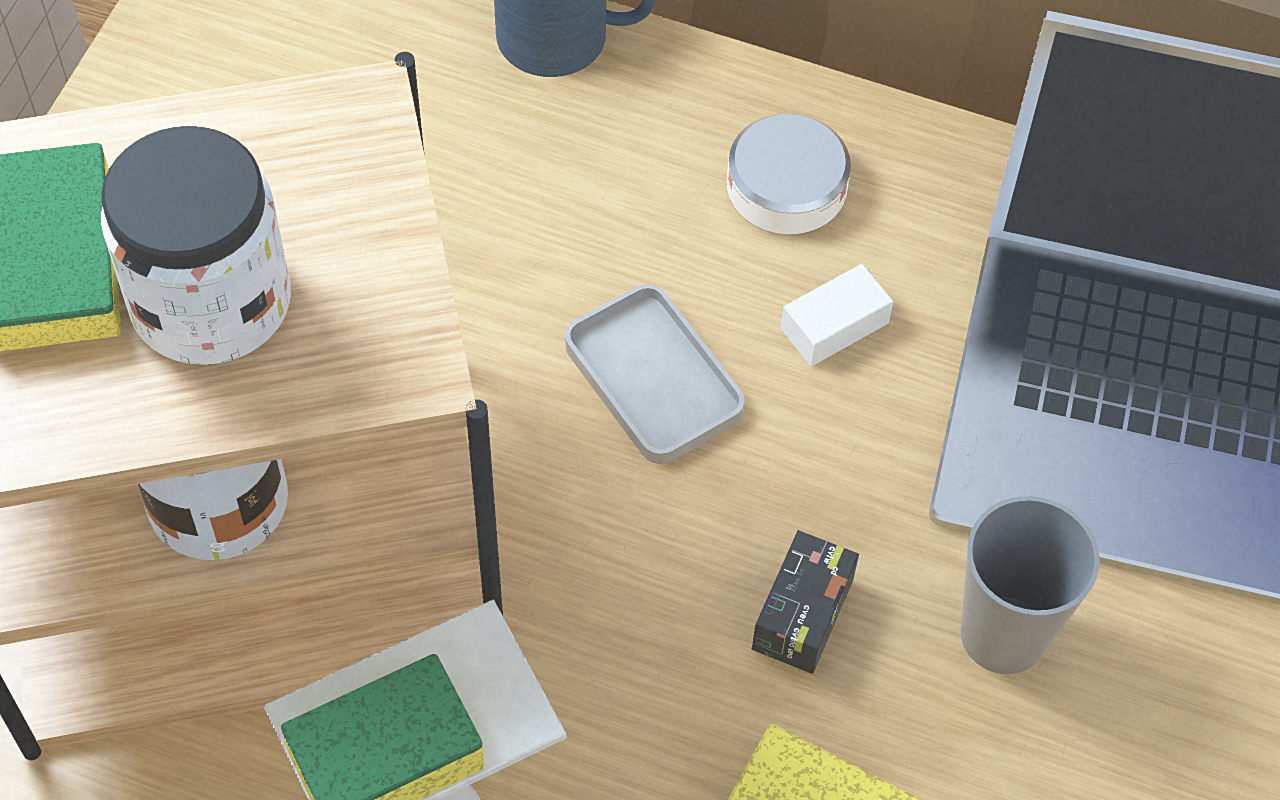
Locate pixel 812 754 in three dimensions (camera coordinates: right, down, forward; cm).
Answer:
(10.3, 21.2, 139.3)

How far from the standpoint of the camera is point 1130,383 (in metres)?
1.557

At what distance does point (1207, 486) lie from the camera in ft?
4.984

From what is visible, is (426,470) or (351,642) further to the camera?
(351,642)

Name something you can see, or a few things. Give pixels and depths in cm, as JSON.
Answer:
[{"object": "box", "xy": [836, 314], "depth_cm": 155.9}]

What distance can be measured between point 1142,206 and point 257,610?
25.16 inches

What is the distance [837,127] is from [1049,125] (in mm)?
201

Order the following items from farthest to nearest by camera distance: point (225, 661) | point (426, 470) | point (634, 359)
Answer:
point (634, 359) > point (225, 661) > point (426, 470)

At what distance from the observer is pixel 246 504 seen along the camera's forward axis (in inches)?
49.61

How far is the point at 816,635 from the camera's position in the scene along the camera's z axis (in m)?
1.430

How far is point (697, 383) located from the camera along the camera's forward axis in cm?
156.1

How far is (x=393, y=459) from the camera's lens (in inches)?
52.72

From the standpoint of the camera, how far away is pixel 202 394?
3.877 ft

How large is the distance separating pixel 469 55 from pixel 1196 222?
1.751ft

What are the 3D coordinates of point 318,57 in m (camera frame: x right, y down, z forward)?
(-0.234, -0.250, 1.696)

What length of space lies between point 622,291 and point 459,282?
112mm

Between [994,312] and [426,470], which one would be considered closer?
[426,470]

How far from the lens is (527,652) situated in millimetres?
1464
